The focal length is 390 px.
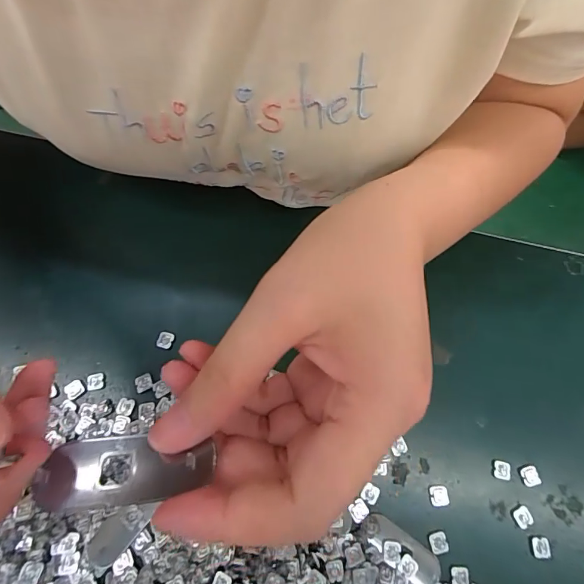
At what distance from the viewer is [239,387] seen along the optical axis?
127mm

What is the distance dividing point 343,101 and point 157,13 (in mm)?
93

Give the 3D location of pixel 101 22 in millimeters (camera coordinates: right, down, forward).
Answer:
(-87, -125, 171)

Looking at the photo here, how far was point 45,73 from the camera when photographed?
185mm

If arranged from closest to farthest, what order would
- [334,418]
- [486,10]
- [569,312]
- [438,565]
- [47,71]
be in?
[334,418], [486,10], [47,71], [438,565], [569,312]

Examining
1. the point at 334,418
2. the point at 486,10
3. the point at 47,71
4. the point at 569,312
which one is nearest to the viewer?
the point at 334,418

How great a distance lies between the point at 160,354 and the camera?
0.932 ft

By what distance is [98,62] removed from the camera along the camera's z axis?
18.4 cm

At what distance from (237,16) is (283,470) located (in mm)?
182

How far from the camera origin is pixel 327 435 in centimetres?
11.4

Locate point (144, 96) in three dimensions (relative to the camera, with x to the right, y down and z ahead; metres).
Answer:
(-0.076, -0.103, 0.197)

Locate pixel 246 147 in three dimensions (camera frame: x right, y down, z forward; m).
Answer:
(-0.026, -0.086, 0.223)

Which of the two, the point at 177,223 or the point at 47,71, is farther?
the point at 177,223

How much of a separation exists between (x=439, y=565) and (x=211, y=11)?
1.046ft

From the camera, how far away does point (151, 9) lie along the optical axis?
0.538 ft

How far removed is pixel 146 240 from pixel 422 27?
0.813 ft

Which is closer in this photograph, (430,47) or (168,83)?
(430,47)

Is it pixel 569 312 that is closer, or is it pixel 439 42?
pixel 439 42

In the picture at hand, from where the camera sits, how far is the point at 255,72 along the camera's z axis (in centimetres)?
18.3

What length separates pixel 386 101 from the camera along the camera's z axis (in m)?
0.186

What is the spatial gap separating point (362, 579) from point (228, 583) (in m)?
0.074

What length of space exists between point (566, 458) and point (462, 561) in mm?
94

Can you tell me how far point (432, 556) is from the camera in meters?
0.250
